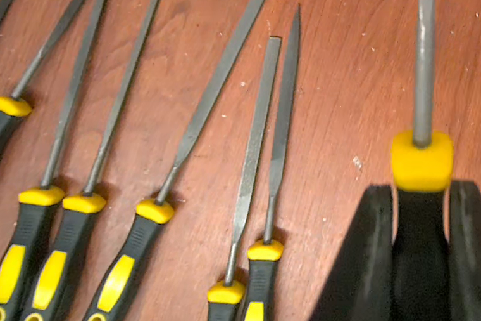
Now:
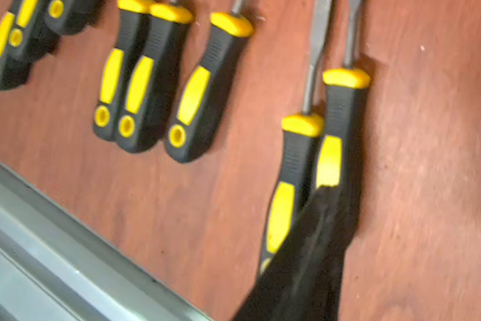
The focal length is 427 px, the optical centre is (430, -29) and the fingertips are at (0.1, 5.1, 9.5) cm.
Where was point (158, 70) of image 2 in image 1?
[71, 261]
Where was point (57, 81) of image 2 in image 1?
out of view
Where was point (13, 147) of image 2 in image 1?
out of view
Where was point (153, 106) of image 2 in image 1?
[64, 297]
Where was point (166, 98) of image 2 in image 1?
[74, 286]
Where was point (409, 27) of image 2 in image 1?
[315, 204]
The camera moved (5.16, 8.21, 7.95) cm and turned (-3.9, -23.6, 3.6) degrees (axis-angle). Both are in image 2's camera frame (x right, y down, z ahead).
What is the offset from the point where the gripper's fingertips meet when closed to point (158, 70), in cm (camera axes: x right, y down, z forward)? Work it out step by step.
Same point in image 1: (71, 261)
Lens distortion: small
Without the rotation = (71, 261) rotated by (3.9, 23.6, -3.6) degrees = (324, 182)
Parallax in x = 324 − 158 = 166 px
Pixels from centre = 324 − 430 = -106 px
Depth = (focal length × move right − pixels from centre × move ahead) / parallax = (427 × 5.16 − (-106) × 7.95) / 166 = (2203.32 − (-842.7)) / 166 = 3046.02 / 166 = 18.3 cm
Right of the camera ≈ -11.7 cm
Down from the camera ≈ 3.9 cm
From the fingertips = (right, down, depth) − fingertips = (-11.7, 3.9, 18.3) − (0.1, 5.1, 9.5) = (-11.8, -1.2, 8.8) cm
Is that point where the fingertips would close? no
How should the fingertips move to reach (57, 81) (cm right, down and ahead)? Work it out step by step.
Same point in image 1: out of view, so can't triangulate
Depth by eye ≈ 22.3 cm
Right of the camera ≈ -19.6 cm
Down from the camera ≈ 5.4 cm
From the fingertips = (right, down, depth) − fingertips = (-19.6, 5.4, 22.3) − (0.1, 5.1, 9.5) = (-19.7, 0.3, 12.8) cm
Is that point where the fingertips would close? no
